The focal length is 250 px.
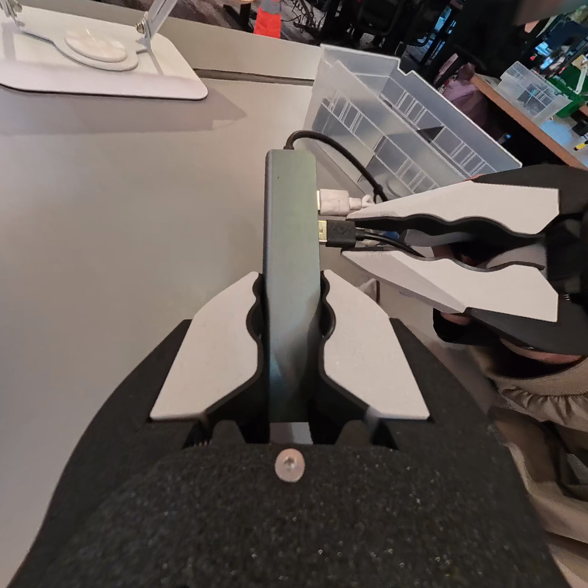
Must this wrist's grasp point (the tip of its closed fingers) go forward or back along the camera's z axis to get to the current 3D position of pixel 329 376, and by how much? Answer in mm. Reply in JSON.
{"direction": "back", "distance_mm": 72}

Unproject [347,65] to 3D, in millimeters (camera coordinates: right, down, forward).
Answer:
(79, -338, 364)

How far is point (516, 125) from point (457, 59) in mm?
556

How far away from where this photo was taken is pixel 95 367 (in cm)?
16.2

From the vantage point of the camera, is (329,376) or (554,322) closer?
(329,376)

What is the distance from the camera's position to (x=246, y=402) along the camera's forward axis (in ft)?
0.228

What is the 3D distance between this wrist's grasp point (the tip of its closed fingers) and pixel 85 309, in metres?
0.152

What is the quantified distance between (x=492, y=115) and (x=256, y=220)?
1.884 metres

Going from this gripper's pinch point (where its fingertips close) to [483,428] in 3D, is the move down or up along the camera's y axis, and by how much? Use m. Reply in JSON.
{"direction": "down", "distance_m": 0.042}

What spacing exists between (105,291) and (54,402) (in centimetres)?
7.7

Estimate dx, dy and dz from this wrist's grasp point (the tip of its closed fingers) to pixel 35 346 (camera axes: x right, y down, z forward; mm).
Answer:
(-162, 43, 14)

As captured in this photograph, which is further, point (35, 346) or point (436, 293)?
point (35, 346)

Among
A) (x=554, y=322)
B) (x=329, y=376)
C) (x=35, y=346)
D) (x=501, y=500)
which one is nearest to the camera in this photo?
(x=501, y=500)

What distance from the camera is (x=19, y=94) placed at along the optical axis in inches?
9.55

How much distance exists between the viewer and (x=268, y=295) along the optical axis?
0.115 m

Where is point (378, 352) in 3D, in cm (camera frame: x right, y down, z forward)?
(2.7, 1.9, 7.9)

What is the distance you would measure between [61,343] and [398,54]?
3.887 m

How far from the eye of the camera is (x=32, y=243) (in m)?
0.184

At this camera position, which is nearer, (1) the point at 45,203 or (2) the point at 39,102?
(1) the point at 45,203

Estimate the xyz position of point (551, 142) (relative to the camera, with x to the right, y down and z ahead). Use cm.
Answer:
(117.7, -69.5, 113.0)

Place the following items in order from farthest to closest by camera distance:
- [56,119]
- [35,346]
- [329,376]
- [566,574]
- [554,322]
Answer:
[56,119]
[566,574]
[35,346]
[554,322]
[329,376]

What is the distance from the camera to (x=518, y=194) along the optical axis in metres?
0.122

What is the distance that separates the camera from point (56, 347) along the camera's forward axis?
0.160 metres

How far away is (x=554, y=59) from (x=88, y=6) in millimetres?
2614

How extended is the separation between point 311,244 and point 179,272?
0.141m

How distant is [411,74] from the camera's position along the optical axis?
1.394 ft

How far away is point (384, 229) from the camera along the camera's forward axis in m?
0.136
